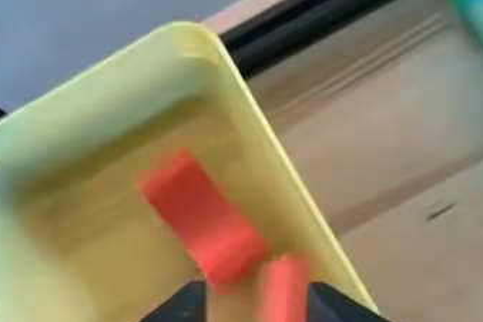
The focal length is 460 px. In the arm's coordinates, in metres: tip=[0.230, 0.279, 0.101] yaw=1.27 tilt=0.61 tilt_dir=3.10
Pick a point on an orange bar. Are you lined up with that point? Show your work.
Orange bar: at (282, 315)
Going straight down, the gripper lands at: (283, 319)
Offset right in the picture ≈ -0.001 m
Offset up in the picture ≈ 0.002 m
Picture right, in the arm's axes = (cos(yaw), sin(yaw)) = (cos(1.27), sin(1.27)) = (0.296, 0.955)
Picture up, in the arm's axes = (-sin(yaw), cos(yaw)) = (-0.955, 0.296)
Move = offset right · picture right + offset up · picture up = -0.001 · (0.296, 0.955) + 0.002 · (-0.955, 0.296) = (-0.002, 0.000) m
Target = tip + move = (0.230, 0.279) + (-0.002, 0.000) = (0.228, 0.279) m
Length of the move = √((-0.002)² + 0.000²) = 0.002 m
Lined up (within 0.02 m)? 0.002 < 0.02, so yes
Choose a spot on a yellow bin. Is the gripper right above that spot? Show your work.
Yellow bin: at (80, 261)
Going straight down, the gripper lands at: (283, 319)
Offset right in the picture ≈ -0.106 m
Offset up in the picture ≈ 0.032 m
Picture right, in the arm's axes = (cos(yaw), sin(yaw)) = (cos(1.27), sin(1.27)) = (0.296, 0.955)
Picture up, in the arm's axes = (-sin(yaw), cos(yaw)) = (-0.955, 0.296)
Move = offset right · picture right + offset up · picture up = -0.106 · (0.296, 0.955) + 0.032 · (-0.955, 0.296) = (-0.062, -0.092) m
Target = tip + move = (0.230, 0.279) + (-0.062, -0.092) = (0.168, 0.187) m
Length of the move = √((-0.062)² + (-0.092)²) = 0.111 m
Lined up (within 0.02 m)? 0.111 ≥ 0.02, so no
